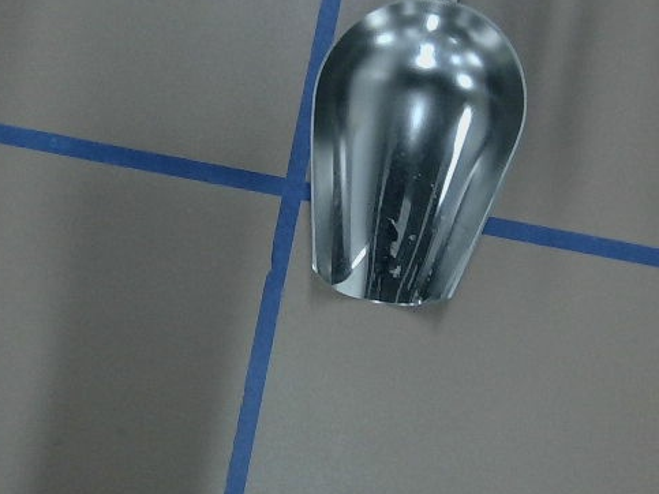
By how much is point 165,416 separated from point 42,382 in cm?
6.5

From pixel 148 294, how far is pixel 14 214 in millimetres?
79

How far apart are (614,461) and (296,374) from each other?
0.17 m

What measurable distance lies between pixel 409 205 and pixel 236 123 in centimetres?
10.0

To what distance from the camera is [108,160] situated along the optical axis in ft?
1.07

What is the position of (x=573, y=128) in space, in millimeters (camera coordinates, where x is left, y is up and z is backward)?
(-128, 62, -323)

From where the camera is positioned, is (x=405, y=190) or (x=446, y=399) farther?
(x=446, y=399)

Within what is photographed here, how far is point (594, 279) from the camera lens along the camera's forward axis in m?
0.33

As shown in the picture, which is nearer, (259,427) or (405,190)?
(405,190)

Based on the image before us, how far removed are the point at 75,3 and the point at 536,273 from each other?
27.5cm

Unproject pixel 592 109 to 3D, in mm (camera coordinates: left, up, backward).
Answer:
(-138, 72, -323)

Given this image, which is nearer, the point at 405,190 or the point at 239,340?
the point at 405,190

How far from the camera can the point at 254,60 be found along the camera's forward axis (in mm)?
323

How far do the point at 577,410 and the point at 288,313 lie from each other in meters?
0.16

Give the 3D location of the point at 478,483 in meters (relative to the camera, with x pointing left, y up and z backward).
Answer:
(-0.077, -0.123, -0.330)

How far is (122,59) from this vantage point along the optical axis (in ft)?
1.06

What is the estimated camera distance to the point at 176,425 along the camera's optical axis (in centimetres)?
33.0

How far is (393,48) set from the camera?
280mm

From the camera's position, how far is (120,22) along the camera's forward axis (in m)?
0.32

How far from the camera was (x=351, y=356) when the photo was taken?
328 millimetres

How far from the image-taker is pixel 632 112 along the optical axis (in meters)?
0.32
